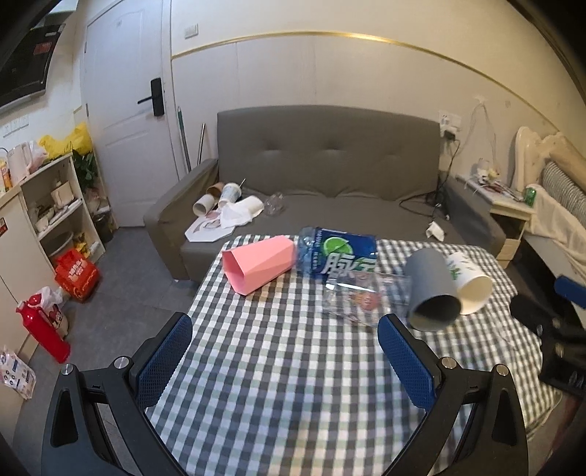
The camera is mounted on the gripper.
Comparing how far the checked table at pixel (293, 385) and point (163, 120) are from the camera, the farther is point (163, 120).
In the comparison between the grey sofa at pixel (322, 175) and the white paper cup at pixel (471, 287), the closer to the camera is the white paper cup.
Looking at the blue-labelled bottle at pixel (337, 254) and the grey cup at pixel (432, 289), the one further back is the blue-labelled bottle.
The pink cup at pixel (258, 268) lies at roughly 0.276 m from the camera.
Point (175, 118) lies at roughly 1.020 m from the camera.
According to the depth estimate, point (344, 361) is 0.217 m from the camera.
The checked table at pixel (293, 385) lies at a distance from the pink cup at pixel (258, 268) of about 0.143 m.
